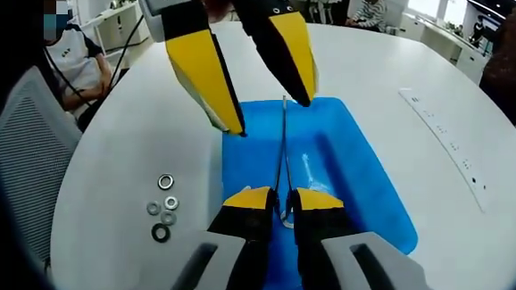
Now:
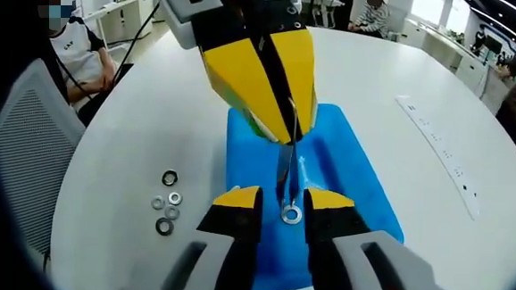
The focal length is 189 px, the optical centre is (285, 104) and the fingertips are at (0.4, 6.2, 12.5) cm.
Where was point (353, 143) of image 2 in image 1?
[359, 137]
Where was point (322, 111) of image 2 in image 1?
[323, 105]
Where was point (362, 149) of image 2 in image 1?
[368, 144]
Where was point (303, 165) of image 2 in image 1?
[307, 163]
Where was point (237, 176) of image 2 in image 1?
[234, 178]
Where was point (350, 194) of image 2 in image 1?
[356, 192]
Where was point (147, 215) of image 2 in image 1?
[143, 221]
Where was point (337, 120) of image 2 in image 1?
[340, 114]
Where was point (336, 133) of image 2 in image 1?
[339, 127]
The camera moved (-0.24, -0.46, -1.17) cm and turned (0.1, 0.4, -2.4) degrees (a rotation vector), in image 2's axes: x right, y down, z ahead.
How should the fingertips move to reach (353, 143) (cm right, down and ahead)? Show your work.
Match in image 1: (359, 137)
Lens distortion: small
With the camera's turn undone = (359, 137) rotated by (-0.1, -0.4, 2.4) degrees = (356, 140)
Disparity in x = 356 − 353 = 3 px, too small to triangulate
Estimated depth ≈ 17.2 cm
Right of the camera ≈ 6.7 cm
Down from the camera ≈ 3.8 cm
From the fingertips = (right, down, depth) − fingertips = (6.7, 3.8, 17.2) − (0.4, 6.2, 12.5) = (6.3, -2.4, 4.7) cm
Between the fingers? no
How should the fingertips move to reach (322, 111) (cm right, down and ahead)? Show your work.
Match in image 1: (323, 105)
Lens distortion: small
With the camera's turn undone = (323, 105) rotated by (-0.1, -0.4, 2.4) degrees = (322, 107)
Disparity in y = 107 − 111 = -4 px, too small to triangulate
Estimated depth ≈ 21.1 cm
Right of the camera ≈ 4.3 cm
Down from the camera ≈ 0.9 cm
From the fingertips = (right, down, depth) − fingertips = (4.3, 0.9, 21.1) − (0.4, 6.2, 12.5) = (3.9, -5.3, 8.6) cm
Between the fingers? no
